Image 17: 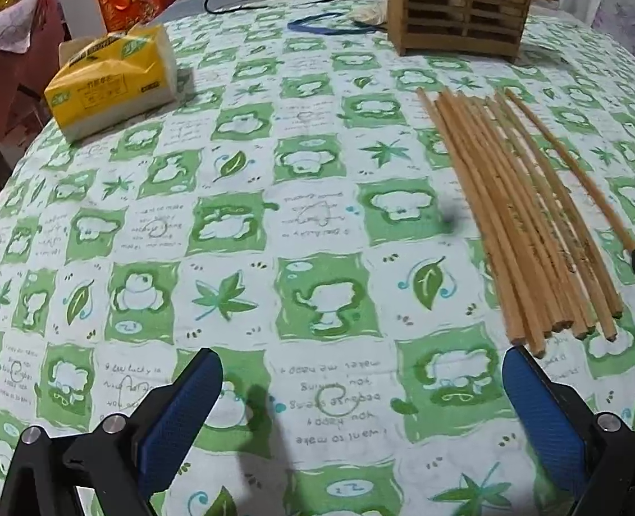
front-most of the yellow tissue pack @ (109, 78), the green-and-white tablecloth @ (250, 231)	the green-and-white tablecloth
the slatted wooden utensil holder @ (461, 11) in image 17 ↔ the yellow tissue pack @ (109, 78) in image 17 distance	33.2 cm
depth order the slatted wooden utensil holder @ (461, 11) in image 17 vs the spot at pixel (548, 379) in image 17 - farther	the slatted wooden utensil holder @ (461, 11) in image 17
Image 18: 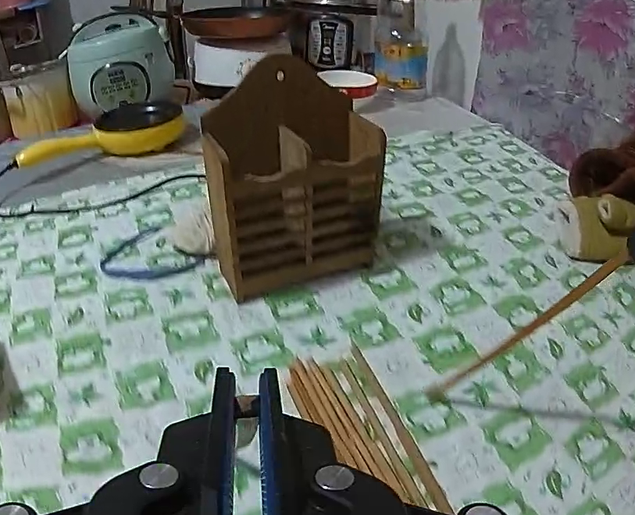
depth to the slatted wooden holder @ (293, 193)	38.9 cm
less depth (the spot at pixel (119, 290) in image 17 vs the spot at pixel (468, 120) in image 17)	the spot at pixel (119, 290) in image 17
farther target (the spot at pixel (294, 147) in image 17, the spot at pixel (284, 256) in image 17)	the spot at pixel (294, 147) in image 17
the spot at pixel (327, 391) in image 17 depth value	12.8 cm
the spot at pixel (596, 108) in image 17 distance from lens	24.1 cm
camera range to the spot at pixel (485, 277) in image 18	45.8 cm
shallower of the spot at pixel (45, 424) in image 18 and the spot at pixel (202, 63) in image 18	the spot at pixel (45, 424) in image 18
